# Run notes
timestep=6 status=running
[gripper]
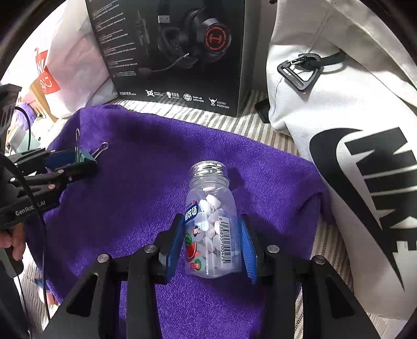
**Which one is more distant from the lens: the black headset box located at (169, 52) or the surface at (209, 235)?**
The black headset box located at (169, 52) is further.

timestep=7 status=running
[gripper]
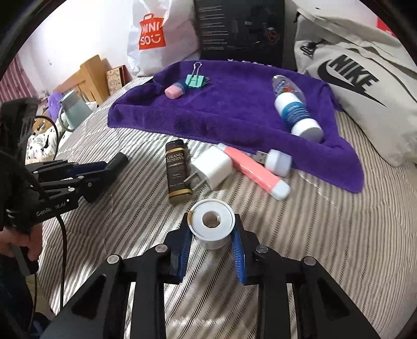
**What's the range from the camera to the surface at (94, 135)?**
It's roughly 9.7 in from the lens.

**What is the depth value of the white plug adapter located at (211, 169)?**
5.4 in or so.

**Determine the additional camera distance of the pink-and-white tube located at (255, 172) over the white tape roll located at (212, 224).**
By about 1.6 in.

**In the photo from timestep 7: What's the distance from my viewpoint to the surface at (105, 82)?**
Approximately 24.4 in.

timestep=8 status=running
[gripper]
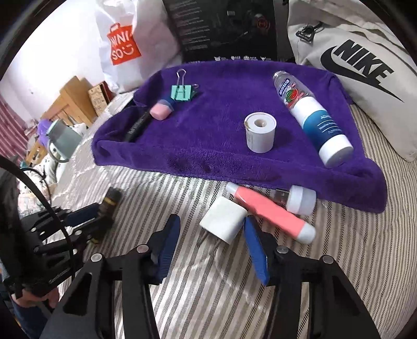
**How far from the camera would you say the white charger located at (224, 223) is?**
Maybe 4.4 in.

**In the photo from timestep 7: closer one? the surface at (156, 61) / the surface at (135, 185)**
Looks like the surface at (135, 185).

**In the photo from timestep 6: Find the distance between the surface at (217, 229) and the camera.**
Maybe 3.7 in.

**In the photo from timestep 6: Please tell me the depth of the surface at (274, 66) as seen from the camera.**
It's about 4.5 in away.

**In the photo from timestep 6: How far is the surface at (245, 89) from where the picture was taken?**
About 6.9 in from the camera.

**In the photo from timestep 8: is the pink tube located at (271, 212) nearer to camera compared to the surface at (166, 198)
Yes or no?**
yes

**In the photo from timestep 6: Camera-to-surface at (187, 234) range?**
It's roughly 3.8 in from the lens.

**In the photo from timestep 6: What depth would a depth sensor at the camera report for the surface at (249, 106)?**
Looks like 7.9 in.

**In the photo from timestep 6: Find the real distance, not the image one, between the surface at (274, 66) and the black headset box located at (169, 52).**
My estimate is 4.3 in.

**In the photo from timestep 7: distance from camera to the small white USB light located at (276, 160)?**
Maybe 5.4 in.

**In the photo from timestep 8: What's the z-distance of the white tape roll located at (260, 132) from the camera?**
5.2 in from the camera.

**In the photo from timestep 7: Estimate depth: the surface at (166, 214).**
5.7 in or so.

